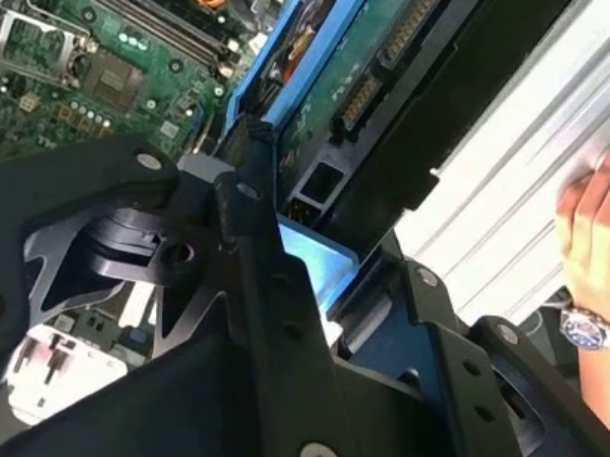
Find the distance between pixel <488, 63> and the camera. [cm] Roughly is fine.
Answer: It's 11cm away.
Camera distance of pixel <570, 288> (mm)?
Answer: 574mm or so.
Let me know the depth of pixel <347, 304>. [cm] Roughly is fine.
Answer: About 14cm from the camera.
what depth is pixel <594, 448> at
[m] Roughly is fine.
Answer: The camera is 0.10m from pixel <594, 448>.
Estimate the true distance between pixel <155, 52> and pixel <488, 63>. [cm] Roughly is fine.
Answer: ~38cm
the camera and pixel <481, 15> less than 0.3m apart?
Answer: yes
